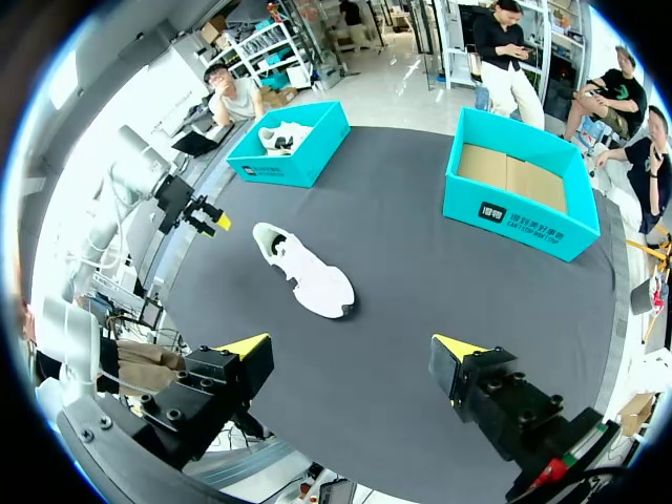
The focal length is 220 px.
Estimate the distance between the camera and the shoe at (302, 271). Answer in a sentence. From the lens, the shoe at (302, 271) is about 0.468 meters away.
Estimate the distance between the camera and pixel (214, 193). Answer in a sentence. From the lens, pixel (214, 193) is about 0.851 meters away.
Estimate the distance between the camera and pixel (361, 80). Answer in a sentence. From the lens, pixel (361, 80) is about 2.522 meters away.
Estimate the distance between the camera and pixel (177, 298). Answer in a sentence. From the lens, pixel (177, 298) is about 0.671 meters away.
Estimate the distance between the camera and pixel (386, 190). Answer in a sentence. From the lens, pixel (386, 190) is about 0.563 meters away.
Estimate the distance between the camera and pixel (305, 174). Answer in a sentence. From the lens, pixel (305, 174) is about 0.603 meters away.
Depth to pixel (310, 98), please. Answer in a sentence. By my estimate, pixel (310, 98) is 2.665 meters from the camera.
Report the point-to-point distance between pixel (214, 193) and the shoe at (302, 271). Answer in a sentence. The Euclidean distance from pixel (214, 193) to the shoe at (302, 271) measures 0.735 meters.
